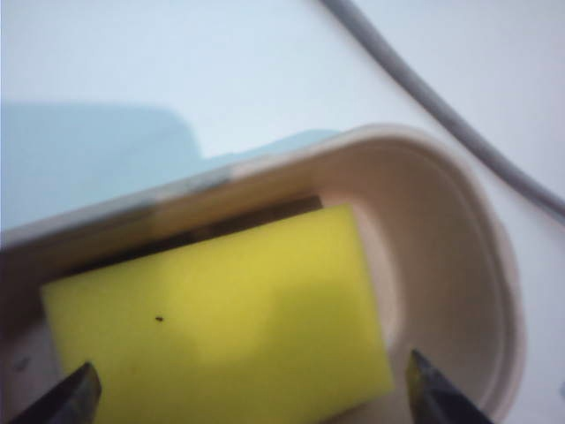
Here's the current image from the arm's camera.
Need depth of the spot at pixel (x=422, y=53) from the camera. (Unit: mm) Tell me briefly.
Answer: In this image, the depth of the spot at pixel (x=422, y=53) is roughly 195mm.
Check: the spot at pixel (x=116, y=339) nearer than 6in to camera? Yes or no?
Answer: yes
